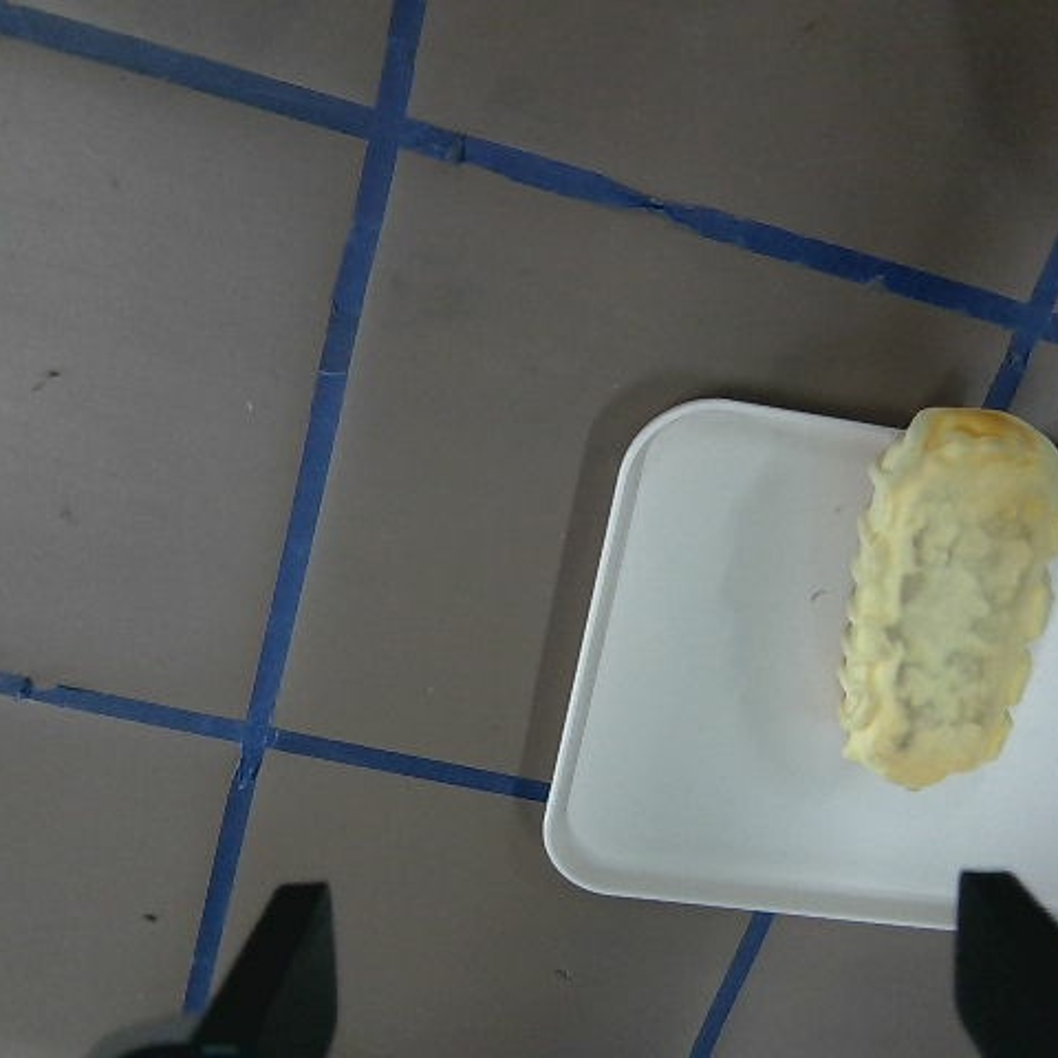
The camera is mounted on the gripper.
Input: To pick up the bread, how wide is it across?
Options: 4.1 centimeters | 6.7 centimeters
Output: 6.7 centimeters
